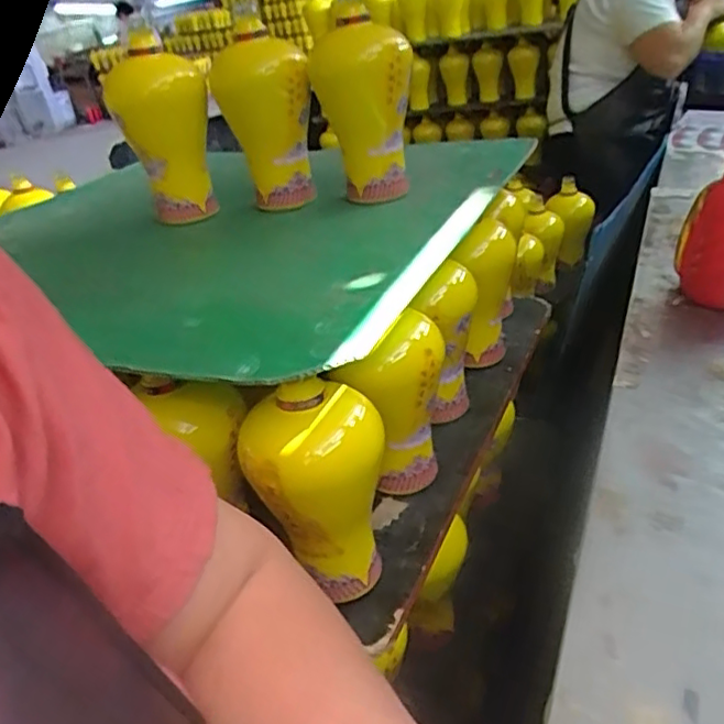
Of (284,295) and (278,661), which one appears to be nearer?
(278,661)

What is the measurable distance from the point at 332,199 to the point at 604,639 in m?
0.508

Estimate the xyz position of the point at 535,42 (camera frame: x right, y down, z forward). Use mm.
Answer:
(316, -583, 1232)

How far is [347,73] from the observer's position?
61.8 cm

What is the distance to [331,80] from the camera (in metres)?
0.637

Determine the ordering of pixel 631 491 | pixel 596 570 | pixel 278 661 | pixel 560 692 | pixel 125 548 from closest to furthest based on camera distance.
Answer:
1. pixel 125 548
2. pixel 278 661
3. pixel 560 692
4. pixel 596 570
5. pixel 631 491

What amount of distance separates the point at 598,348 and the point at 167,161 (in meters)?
1.105

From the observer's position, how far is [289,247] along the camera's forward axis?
0.674 metres

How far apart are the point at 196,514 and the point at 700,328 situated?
0.615 m

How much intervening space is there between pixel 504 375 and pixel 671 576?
380 mm

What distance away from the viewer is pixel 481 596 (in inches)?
33.86

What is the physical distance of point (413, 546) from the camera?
584 mm

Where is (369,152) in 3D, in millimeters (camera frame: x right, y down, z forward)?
(7, -205, 660)

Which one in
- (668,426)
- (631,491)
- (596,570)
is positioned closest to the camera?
(596,570)

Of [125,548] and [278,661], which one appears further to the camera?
[278,661]

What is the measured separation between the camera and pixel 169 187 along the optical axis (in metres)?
0.712

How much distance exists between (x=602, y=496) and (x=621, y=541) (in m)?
0.043

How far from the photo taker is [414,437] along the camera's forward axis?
24.32 inches

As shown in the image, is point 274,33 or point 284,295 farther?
point 274,33

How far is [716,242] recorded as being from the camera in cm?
70.7

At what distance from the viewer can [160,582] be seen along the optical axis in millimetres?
277

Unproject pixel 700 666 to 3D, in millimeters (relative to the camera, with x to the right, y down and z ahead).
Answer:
(192, 173, 384)

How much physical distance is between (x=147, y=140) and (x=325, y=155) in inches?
7.09
